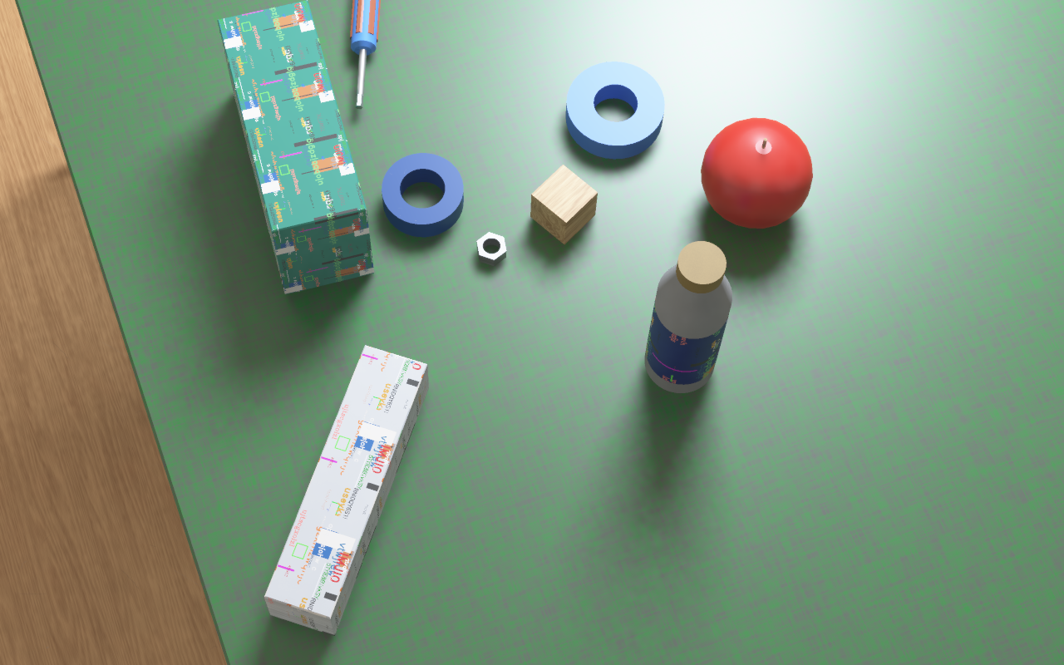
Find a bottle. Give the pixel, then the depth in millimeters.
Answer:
[688, 319], 1192 millimeters

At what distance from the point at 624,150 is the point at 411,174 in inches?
6.08

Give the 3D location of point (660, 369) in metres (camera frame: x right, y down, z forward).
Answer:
(0.086, 0.025, 1.269)

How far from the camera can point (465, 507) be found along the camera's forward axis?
1.25m

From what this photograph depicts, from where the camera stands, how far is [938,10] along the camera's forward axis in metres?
1.43

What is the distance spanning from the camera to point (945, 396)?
129.4 cm

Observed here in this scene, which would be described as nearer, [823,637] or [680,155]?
[823,637]

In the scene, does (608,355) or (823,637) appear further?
(608,355)

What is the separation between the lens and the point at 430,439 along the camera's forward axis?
1272mm

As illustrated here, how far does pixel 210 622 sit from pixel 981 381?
0.88 meters

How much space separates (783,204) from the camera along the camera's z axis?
1.30m

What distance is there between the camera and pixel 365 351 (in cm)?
125.4

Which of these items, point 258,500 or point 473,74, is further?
point 473,74

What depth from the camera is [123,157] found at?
1358 millimetres

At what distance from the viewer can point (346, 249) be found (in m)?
1.28

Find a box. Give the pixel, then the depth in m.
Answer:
[347,491], 1.212 m

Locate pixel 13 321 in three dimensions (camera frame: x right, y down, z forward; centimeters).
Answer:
(-54.8, -1.2, 199.8)

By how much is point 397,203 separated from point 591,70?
177 millimetres

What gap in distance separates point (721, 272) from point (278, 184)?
302 millimetres
